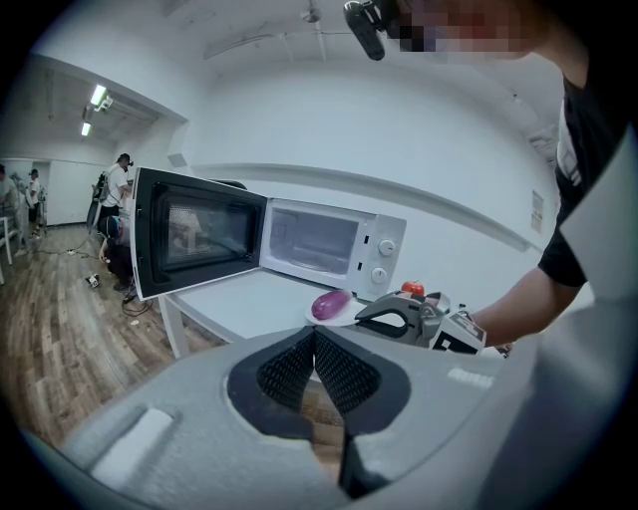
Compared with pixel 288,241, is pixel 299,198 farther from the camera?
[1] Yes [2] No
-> 1
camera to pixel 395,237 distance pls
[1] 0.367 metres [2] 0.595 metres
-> 1
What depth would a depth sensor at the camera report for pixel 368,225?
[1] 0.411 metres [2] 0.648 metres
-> 1
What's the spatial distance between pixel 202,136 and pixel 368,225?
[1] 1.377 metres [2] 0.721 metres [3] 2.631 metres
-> 3
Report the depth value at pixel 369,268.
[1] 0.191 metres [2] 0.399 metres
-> 2
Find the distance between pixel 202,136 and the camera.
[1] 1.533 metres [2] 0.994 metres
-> 1
